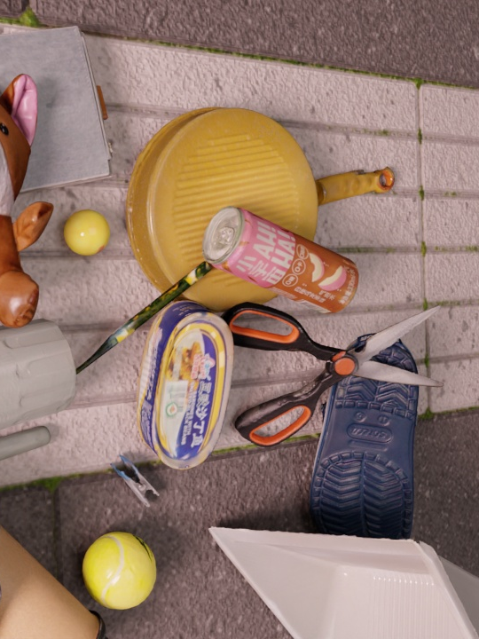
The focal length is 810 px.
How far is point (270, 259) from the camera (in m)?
0.720
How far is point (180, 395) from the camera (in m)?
0.715
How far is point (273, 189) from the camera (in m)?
0.786
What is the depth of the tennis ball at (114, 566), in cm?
71.7
